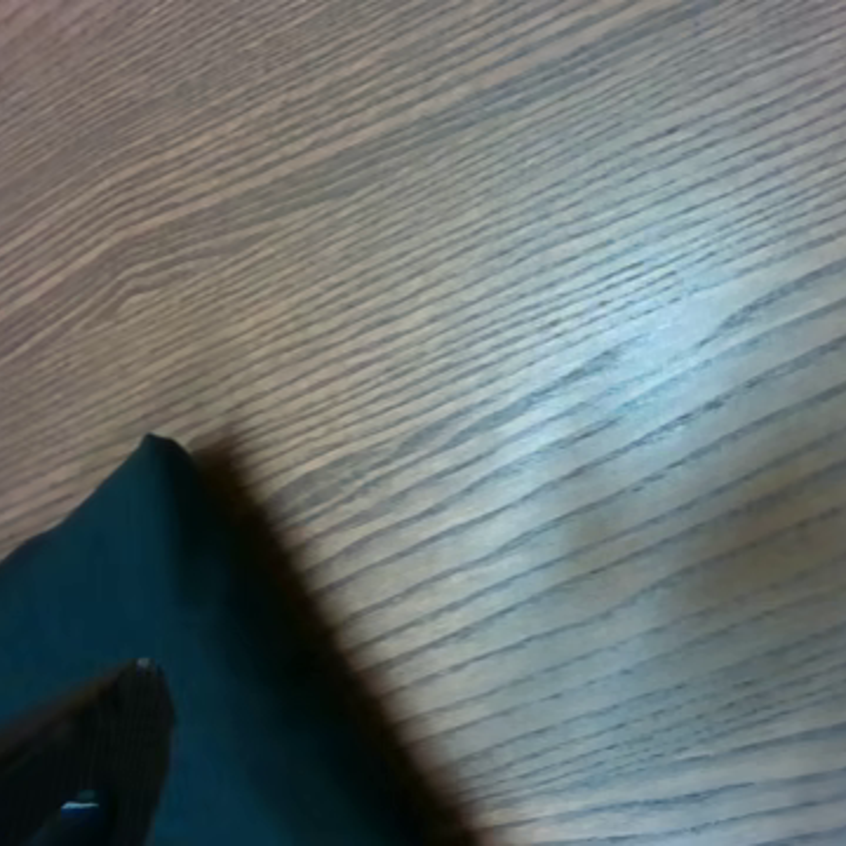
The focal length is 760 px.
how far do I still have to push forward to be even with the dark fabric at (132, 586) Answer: Around 10.7 centimetres to go.
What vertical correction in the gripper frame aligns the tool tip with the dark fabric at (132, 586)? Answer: Move the gripper 6.4 centimetres down.
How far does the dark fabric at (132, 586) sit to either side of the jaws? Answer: Maybe 11.4 centimetres left.
